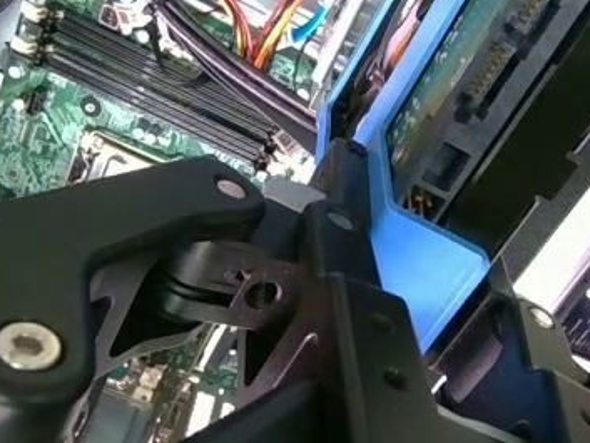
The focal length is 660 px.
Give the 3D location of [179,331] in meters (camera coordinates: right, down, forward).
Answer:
(-0.018, 0.017, 0.105)

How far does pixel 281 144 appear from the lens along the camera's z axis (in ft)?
1.267

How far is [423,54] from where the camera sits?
150 mm

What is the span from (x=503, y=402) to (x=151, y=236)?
0.207 ft

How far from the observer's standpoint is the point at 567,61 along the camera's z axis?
123 millimetres

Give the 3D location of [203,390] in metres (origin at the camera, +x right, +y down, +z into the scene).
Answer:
(-0.066, 0.123, 0.484)

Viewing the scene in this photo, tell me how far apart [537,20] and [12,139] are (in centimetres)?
36.2

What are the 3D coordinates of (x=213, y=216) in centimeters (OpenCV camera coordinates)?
(-1.2, -0.1, 10.2)

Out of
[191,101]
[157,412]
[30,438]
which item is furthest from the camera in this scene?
[157,412]

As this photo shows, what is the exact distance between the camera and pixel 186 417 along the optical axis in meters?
0.454

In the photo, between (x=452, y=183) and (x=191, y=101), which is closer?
(x=452, y=183)

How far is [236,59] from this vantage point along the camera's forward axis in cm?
31.4

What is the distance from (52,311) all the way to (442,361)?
0.080 meters

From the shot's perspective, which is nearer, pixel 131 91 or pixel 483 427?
pixel 483 427

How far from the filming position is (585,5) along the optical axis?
11.9 centimetres

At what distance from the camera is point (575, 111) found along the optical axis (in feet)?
0.413

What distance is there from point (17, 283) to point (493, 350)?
3.31 inches

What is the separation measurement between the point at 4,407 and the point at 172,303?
0.136 ft

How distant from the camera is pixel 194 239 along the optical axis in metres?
0.101

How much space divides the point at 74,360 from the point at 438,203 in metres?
0.089

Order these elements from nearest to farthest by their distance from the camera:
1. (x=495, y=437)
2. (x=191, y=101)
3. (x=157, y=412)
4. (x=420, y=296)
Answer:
1. (x=495, y=437)
2. (x=420, y=296)
3. (x=191, y=101)
4. (x=157, y=412)

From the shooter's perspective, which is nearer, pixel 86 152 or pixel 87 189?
pixel 87 189

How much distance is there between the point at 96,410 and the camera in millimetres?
429
